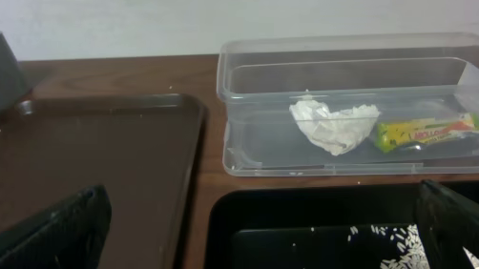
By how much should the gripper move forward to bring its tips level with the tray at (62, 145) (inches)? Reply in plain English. About 9.9 inches.
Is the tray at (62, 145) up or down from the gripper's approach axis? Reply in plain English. It's down in the gripper's frame.
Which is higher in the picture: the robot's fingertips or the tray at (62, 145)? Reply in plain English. The tray at (62, 145) is higher in the picture.
